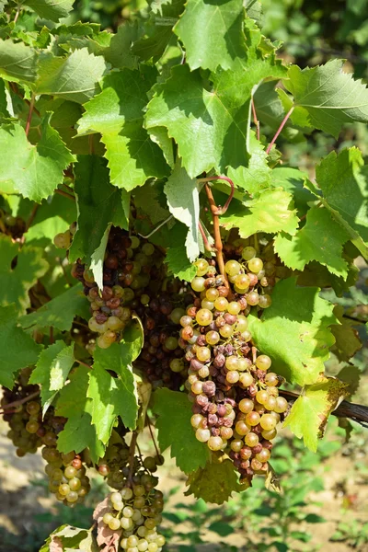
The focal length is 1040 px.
(1) What's the depth to the large grape leaf at <210, 112>? A rough figure will do.
Solution: 92 centimeters
(2) Can I get the width of the large grape leaf at <210, 112>? A rough figure will do.
Solution: 11 centimeters
(3) Give the true size of the grape bunch at <231, 364> along its longest axis. A rough figure will do.
Solution: 21 centimeters
(4) what depth is the grape bunch at <231, 364> at
A rough figure will do.
Solution: 95 centimeters
